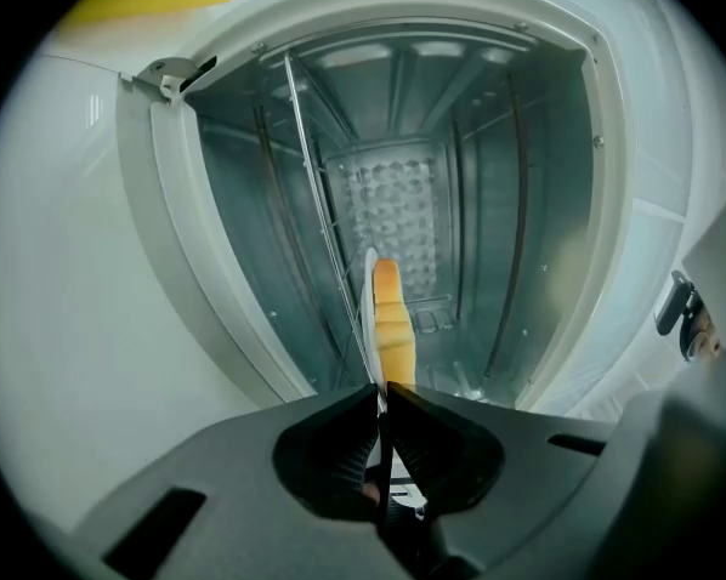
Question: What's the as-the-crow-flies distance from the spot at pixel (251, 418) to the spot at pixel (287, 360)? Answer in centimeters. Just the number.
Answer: 9.3

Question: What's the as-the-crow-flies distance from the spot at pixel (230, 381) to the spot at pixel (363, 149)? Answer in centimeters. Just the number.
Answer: 33.4

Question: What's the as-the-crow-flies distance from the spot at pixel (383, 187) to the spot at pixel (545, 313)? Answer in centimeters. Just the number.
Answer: 28.4

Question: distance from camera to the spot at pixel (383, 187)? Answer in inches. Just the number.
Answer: 11.2

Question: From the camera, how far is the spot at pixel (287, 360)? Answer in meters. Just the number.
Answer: 0.149

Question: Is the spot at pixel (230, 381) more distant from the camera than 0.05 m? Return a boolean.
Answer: True

